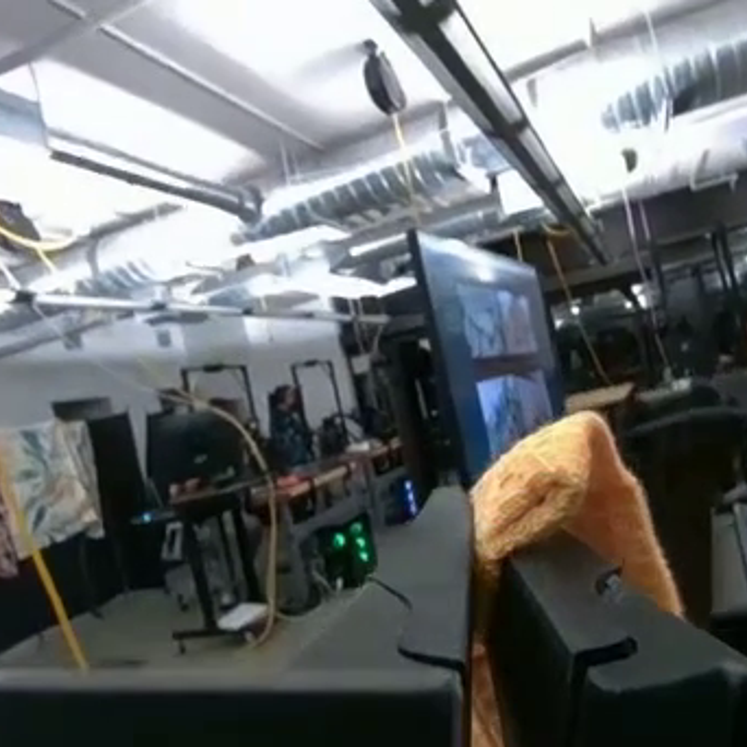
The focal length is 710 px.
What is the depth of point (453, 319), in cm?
112.7
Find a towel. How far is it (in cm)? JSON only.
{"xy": [555, 488], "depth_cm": 9.1}
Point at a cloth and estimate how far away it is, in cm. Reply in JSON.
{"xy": [46, 448], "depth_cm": 580.3}
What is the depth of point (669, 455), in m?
0.504
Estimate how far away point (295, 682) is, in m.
0.036
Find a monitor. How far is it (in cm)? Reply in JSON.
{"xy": [488, 317], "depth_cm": 127.0}
